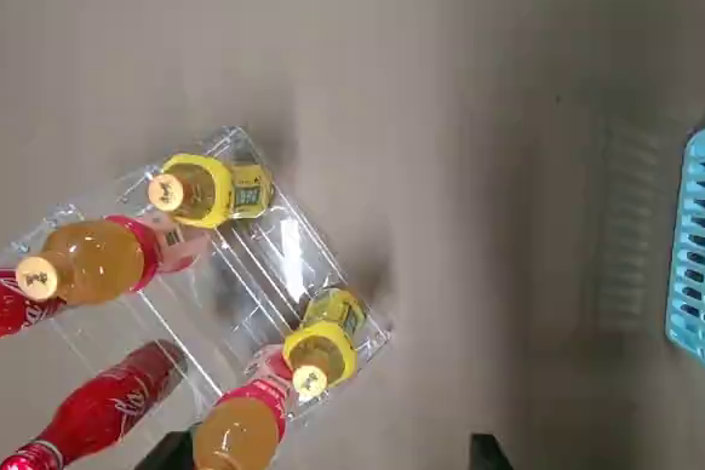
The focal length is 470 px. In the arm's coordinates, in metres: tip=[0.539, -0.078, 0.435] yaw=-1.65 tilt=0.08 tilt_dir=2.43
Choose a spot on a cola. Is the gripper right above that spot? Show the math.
Cola: pixel (97, 414)
Going straight down, the gripper lands at: (375, 261)
Gap right in the image ~ -0.192 m
Gap up in the image ~ -0.074 m
Image right, in the arm's axes = (cos(yaw), sin(yaw)) = (cos(-1.65), sin(-1.65)) = (-0.079, -0.997)
Image up, in the arm's axes = (-sin(yaw), cos(yaw)) = (0.997, -0.079)
Move = gap right * image right + gap up * image up = -0.192 * (-0.079, -0.997) + (-0.074) * (0.997, -0.079) = (-0.059, 0.197) m
New position = tip + move = (0.539, -0.078) + (-0.059, 0.197) = (0.480, 0.119) m
Distance to move = sqrt((-0.059)**2 + 0.197**2) = 0.206 m
Lined up (within 0.02 m)? 0.206 >= 0.02, so no
